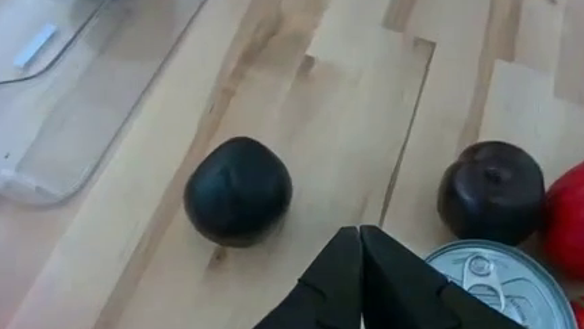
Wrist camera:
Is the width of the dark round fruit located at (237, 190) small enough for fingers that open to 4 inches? Yes
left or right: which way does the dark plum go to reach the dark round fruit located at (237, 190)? Left
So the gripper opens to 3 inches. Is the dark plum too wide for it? No
